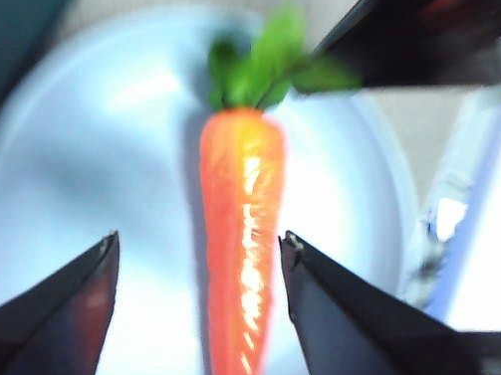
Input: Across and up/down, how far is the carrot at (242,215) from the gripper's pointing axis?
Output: 0.8 inches right and 1.2 inches down
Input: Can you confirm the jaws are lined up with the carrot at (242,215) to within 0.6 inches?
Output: no
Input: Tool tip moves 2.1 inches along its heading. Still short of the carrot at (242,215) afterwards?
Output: yes
